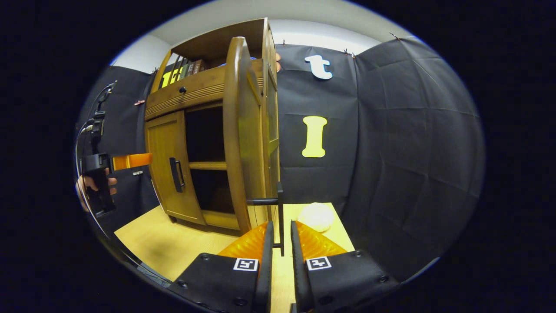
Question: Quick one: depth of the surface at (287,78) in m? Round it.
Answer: Its depth is about 0.83 m.

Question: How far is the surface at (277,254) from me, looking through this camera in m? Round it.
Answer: The camera is 0.42 m from the surface at (277,254).

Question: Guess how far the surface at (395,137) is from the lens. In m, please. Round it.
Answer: 0.60 m or so.

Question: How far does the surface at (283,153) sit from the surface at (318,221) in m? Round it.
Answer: Somewhere around 0.56 m.

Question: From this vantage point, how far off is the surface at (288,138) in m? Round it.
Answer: I'd estimate 0.92 m.

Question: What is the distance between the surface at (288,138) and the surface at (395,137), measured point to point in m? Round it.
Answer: That's roughly 0.70 m.

